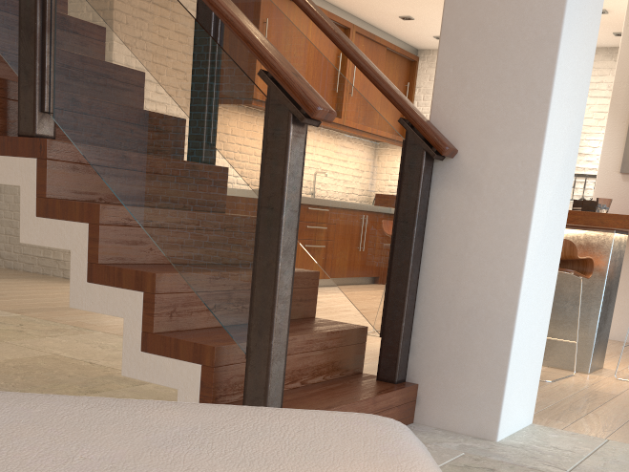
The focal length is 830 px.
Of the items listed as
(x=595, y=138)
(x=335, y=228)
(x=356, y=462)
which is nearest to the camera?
(x=356, y=462)

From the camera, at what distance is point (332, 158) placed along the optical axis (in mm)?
3409

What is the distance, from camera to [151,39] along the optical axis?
8.91 ft

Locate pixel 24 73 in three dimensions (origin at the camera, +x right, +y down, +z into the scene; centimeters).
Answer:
(-96, -52, 295)

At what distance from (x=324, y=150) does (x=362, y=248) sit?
42 cm

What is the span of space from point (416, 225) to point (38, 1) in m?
1.47

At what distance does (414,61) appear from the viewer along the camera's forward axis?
1088 cm

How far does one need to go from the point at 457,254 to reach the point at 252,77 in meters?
1.13

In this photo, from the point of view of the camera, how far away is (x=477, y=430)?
311 centimetres

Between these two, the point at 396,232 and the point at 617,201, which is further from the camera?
the point at 617,201

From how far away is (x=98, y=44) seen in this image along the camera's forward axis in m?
2.83

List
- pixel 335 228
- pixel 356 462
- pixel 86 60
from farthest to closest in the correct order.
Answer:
pixel 335 228
pixel 86 60
pixel 356 462

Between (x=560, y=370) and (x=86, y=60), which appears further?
(x=560, y=370)

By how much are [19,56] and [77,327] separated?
2.20m

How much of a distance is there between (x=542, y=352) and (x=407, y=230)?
0.80 metres

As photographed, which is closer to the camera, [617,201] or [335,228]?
[335,228]

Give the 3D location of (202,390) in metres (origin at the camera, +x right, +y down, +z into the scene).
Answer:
(-0.35, 0.47, 2.53)

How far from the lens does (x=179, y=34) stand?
2658 millimetres

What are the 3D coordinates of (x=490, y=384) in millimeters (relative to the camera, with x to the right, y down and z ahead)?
(661, 547, 3090)

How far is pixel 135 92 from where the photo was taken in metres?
2.75

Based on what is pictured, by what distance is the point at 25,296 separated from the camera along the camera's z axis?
19.6ft

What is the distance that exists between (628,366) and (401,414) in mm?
2627

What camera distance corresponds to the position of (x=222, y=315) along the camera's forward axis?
2.56 metres
